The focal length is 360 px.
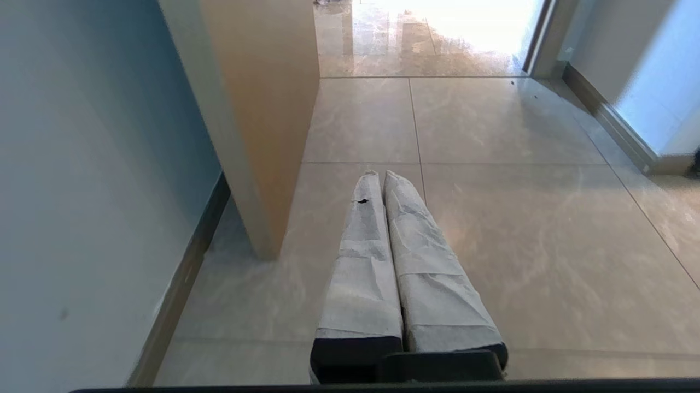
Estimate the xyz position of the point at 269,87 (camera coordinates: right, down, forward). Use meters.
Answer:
(-0.188, -0.269, 0.832)

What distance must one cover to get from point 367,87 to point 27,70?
125.5cm

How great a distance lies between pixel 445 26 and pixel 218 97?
1861 mm

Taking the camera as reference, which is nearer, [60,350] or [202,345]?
[60,350]

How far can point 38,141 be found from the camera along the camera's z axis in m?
0.479

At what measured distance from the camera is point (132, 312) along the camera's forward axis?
2.204ft

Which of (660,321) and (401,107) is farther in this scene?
(401,107)

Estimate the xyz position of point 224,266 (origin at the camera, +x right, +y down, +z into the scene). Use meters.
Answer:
(-0.324, 0.168, 0.917)

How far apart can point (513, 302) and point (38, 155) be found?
0.921 metres

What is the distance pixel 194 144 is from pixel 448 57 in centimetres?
135.0

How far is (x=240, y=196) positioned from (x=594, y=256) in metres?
0.881

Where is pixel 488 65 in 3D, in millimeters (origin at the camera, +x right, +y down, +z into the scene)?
(655, -650, 1686)

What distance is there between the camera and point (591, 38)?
4.542 ft

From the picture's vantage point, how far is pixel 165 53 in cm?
78.4

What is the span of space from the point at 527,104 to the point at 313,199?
3.210 ft

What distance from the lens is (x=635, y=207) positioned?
3.344 ft

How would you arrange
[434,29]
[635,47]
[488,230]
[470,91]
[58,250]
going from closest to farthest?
[58,250], [488,230], [635,47], [470,91], [434,29]

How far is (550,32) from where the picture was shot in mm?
1446

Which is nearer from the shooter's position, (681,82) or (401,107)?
(681,82)

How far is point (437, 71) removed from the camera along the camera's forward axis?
165.7 centimetres

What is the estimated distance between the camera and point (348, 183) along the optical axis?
112.5 centimetres

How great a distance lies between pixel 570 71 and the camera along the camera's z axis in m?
1.516

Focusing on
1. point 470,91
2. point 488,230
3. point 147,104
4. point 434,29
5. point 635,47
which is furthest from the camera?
point 434,29
